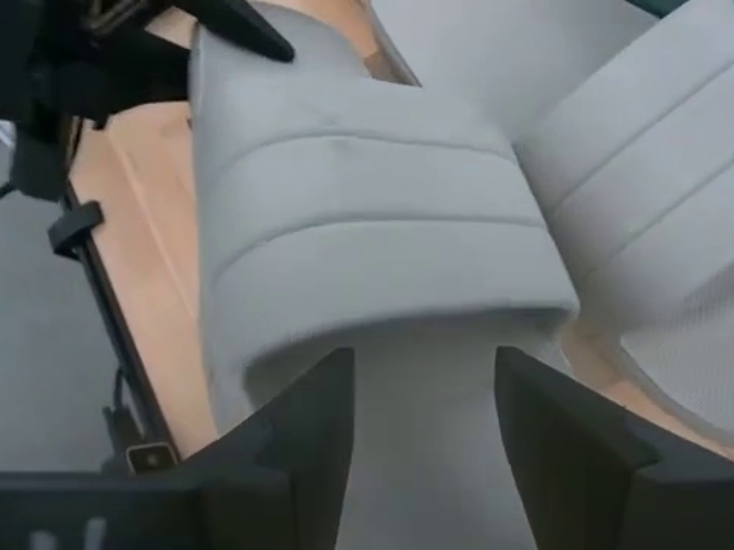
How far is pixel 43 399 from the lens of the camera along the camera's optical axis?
4.959ft

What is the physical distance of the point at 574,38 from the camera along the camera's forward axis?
0.633ft

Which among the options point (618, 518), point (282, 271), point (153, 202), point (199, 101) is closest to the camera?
point (618, 518)

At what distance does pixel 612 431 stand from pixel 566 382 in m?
0.018

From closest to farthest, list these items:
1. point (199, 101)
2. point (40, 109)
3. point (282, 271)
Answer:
1. point (282, 271)
2. point (199, 101)
3. point (40, 109)

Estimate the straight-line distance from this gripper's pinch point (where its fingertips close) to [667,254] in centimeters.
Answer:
8.2

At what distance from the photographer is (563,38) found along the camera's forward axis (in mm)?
194

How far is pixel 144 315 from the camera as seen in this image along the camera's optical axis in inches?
17.37

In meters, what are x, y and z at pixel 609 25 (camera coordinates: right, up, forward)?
(0.095, 0.098, 0.188)

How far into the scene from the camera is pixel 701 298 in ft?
0.493

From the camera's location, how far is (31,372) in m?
1.550

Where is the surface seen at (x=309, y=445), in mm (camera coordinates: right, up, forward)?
(-7, -22, 64)

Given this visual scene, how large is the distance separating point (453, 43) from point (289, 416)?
0.611 ft

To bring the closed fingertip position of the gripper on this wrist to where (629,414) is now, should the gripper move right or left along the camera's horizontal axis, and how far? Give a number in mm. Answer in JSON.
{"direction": "right", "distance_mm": 24}

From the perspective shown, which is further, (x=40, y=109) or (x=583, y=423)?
(x=40, y=109)

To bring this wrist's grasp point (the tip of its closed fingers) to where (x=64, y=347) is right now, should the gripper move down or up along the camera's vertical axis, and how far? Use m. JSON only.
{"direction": "down", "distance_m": 0.202}

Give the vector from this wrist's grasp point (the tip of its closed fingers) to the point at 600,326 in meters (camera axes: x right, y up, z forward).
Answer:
(0.060, 0.003, 0.047)

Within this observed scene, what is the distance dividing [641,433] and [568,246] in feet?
0.319

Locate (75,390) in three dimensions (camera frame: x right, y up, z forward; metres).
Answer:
(-0.861, -0.341, 1.483)

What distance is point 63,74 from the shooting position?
0.663ft

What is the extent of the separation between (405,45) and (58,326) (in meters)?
1.687

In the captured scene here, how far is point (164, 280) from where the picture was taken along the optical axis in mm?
444

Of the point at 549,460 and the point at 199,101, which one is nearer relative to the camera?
the point at 549,460

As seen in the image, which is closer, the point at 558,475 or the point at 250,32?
the point at 558,475

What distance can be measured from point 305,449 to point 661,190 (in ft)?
0.437

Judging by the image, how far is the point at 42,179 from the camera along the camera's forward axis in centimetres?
22.6

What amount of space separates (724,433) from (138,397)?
410 mm
